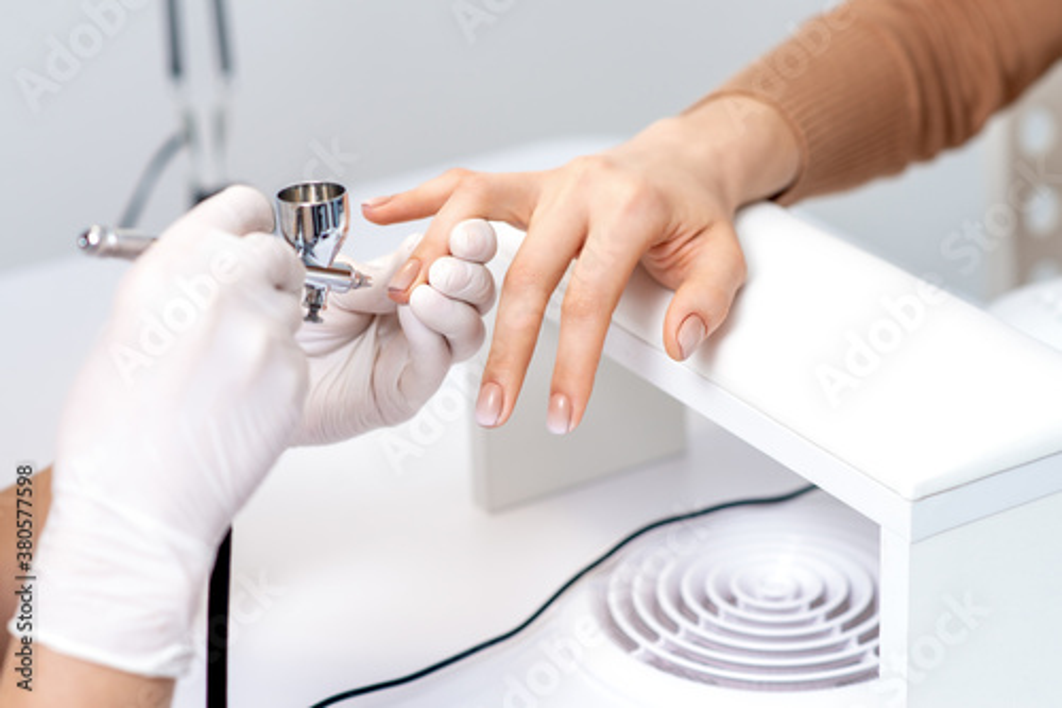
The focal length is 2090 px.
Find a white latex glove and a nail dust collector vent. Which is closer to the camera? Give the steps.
White latex glove: at (168, 434), depth ~ 80.6 cm
Nail dust collector vent: at (752, 600), depth ~ 100.5 cm
Compare the depths: 80.6 < 100.5
Closer to the camera: white latex glove
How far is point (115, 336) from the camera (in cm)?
81.9
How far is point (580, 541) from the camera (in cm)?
108.3
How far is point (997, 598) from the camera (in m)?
0.843
